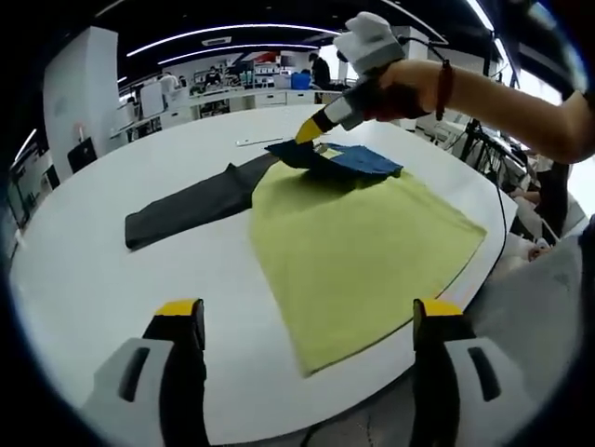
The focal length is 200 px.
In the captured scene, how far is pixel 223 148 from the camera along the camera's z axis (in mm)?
486

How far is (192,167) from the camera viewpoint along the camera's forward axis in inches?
15.86

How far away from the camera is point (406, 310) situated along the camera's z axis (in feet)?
0.56

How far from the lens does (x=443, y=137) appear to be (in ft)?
7.42

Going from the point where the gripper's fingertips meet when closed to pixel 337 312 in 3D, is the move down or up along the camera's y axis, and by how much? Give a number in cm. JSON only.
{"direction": "down", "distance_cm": 4.0}

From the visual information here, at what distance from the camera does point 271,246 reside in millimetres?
236

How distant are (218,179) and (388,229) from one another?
314 mm

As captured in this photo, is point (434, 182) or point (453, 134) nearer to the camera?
point (434, 182)

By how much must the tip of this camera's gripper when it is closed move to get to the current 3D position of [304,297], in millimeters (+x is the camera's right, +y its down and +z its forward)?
(1, 28, 62)

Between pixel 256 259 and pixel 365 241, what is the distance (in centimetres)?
13.9

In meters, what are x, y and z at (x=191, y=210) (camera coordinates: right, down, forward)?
(-0.182, -0.013, 0.277)

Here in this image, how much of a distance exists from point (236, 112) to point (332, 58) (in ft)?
20.82

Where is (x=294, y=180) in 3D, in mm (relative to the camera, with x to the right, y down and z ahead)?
(-21, -69, 345)

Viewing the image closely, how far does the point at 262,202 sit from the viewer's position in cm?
29.7

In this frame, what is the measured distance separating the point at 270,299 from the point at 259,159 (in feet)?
1.07

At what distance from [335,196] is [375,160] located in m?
0.20

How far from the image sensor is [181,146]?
1.734 feet

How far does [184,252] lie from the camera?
0.22 metres

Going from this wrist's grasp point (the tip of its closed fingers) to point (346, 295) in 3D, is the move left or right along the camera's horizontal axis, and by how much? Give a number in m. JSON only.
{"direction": "right", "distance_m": 0.044}

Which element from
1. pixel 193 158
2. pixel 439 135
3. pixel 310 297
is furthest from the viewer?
pixel 439 135

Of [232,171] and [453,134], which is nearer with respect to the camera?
[232,171]

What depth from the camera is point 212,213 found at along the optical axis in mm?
273

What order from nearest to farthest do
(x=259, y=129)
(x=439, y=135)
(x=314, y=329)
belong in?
(x=314, y=329) < (x=259, y=129) < (x=439, y=135)

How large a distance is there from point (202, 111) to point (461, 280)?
523.6 centimetres

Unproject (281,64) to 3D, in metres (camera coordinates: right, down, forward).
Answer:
(-0.709, -4.419, 4.331)

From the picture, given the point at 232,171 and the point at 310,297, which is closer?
the point at 310,297

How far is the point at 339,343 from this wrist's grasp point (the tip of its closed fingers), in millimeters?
74
